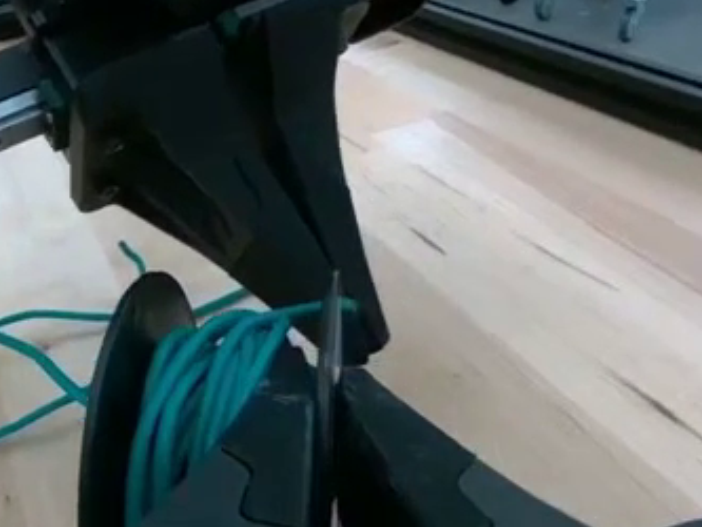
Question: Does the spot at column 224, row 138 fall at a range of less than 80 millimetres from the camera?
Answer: Nope.

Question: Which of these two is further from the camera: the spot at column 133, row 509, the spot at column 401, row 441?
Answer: spot at column 133, row 509

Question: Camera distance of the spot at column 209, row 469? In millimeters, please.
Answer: 68

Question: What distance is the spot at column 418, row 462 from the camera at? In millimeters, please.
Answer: 74

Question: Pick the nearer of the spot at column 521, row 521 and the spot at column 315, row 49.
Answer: spot at column 521, row 521

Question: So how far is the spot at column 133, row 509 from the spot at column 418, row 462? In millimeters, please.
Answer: 53

